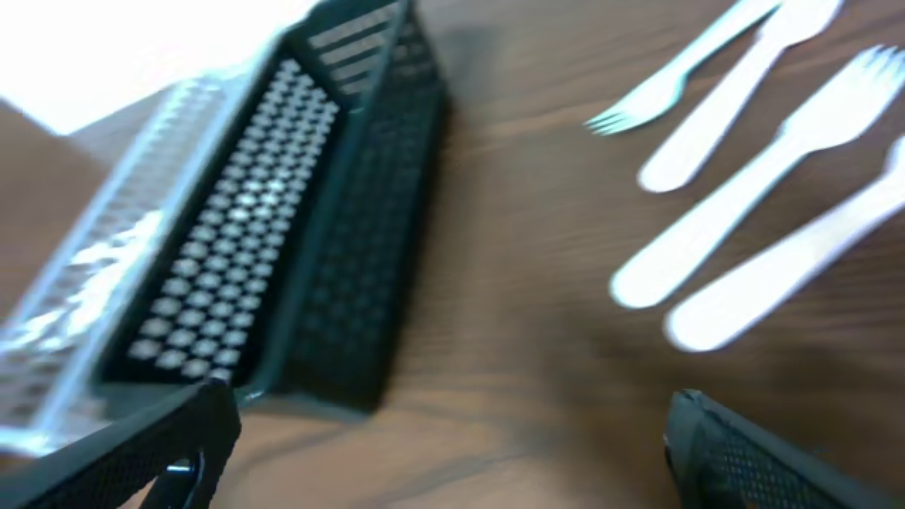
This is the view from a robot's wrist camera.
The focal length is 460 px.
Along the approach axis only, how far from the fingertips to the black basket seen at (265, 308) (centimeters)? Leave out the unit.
19
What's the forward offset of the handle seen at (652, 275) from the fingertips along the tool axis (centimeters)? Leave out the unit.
11
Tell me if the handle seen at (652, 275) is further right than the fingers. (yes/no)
Yes
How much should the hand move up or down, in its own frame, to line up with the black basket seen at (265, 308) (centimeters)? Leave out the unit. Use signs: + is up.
-9
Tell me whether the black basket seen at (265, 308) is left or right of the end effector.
left
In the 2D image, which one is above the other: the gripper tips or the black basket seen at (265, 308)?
The black basket seen at (265, 308)
